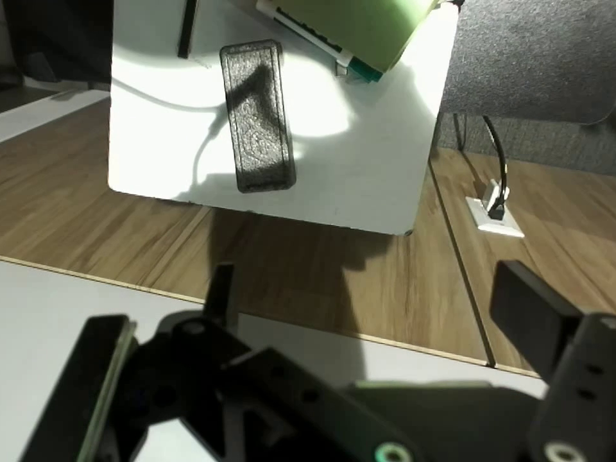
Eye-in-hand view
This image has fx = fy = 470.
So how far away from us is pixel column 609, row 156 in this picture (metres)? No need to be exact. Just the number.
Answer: 1.3
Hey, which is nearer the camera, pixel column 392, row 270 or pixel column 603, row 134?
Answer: pixel column 392, row 270
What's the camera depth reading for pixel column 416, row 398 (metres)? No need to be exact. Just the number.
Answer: 0.1
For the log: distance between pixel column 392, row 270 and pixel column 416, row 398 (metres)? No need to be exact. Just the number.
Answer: 0.6
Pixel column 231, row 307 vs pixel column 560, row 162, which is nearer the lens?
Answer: pixel column 231, row 307
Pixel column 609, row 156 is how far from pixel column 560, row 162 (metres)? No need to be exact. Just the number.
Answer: 0.1
